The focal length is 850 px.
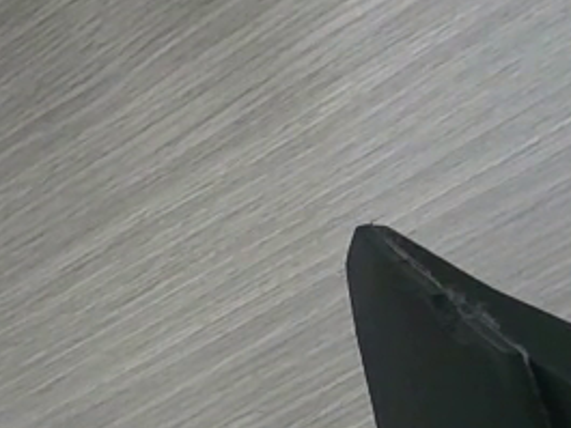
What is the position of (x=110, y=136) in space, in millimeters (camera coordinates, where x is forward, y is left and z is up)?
(278, 58, 26)

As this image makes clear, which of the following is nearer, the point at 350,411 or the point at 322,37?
the point at 322,37

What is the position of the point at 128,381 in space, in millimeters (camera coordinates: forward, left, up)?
(320, 60, -63)

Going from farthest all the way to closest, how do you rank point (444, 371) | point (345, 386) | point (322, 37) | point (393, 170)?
point (345, 386), point (393, 170), point (322, 37), point (444, 371)

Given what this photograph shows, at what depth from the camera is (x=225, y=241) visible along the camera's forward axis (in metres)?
0.298

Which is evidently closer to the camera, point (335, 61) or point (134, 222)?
point (335, 61)

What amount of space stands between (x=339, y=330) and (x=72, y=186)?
10.9 cm

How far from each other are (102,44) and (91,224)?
6.5 cm

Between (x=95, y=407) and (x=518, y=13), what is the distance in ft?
0.675

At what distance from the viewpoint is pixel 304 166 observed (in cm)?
28.7

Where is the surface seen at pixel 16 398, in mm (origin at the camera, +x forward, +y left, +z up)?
(321, 103, -71)

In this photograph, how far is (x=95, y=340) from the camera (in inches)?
12.28

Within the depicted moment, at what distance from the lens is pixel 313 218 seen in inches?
11.63

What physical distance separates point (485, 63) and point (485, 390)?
0.194 meters

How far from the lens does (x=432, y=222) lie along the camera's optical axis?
0.299 meters

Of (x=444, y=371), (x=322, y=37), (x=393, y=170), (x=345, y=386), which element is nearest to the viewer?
(x=444, y=371)

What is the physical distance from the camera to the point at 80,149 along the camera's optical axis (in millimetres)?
280

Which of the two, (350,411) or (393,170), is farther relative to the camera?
(350,411)

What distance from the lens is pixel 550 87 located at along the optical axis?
0.280 metres

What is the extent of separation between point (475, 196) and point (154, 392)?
0.137 metres

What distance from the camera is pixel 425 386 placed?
0.383 feet

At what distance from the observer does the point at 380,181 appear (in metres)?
0.291

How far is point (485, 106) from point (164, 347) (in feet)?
0.462
